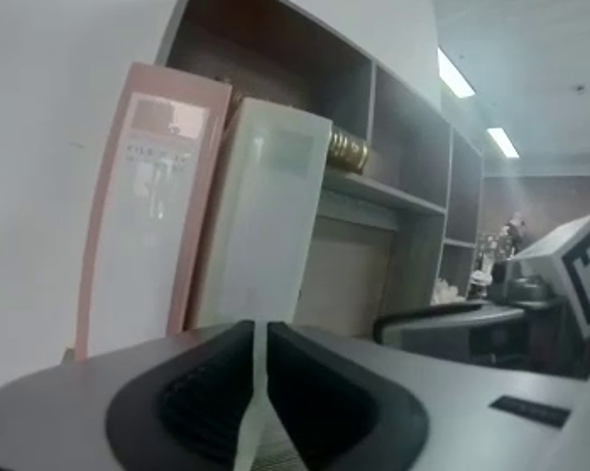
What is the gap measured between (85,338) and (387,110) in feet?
2.122

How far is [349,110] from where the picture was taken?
0.403 m

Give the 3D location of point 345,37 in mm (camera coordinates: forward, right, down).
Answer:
(329, 89, -303)

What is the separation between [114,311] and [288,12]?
1.326 feet

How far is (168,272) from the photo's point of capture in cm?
12.6

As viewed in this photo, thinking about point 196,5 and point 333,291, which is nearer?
point 196,5

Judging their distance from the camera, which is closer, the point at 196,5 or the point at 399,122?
the point at 196,5

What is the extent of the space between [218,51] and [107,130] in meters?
0.222

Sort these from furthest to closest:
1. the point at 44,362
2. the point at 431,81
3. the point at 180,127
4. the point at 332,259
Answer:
the point at 431,81 > the point at 332,259 > the point at 44,362 > the point at 180,127

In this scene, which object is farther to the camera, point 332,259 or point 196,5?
point 332,259

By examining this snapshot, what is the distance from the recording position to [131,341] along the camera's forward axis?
12.4cm

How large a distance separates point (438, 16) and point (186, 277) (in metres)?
2.722

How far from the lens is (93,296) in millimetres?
113

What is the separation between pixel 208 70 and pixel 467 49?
2915mm

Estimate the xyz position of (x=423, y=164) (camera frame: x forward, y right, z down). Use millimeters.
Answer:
(601, 325, -169)

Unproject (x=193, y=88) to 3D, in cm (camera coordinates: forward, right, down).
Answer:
(11.8, -5.4, -8.0)

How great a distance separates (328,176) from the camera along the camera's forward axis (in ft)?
1.230

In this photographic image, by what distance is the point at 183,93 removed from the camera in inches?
4.57

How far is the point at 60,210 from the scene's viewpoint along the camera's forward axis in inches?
10.32

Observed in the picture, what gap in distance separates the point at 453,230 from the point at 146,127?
86.9cm

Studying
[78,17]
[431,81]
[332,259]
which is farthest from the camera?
[431,81]

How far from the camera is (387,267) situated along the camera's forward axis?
0.660 metres

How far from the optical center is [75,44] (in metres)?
0.222
